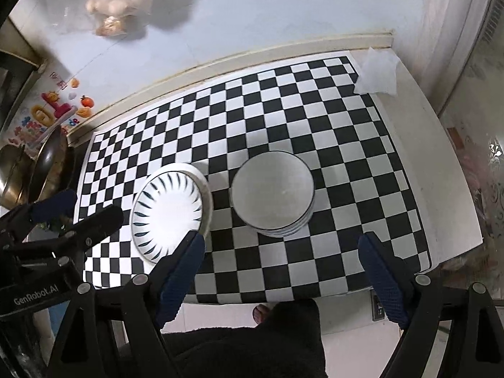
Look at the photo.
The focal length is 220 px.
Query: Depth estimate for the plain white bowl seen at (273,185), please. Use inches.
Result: That's 11.3 in.
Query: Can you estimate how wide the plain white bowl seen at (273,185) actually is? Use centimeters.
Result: 11.1 cm, roughly.
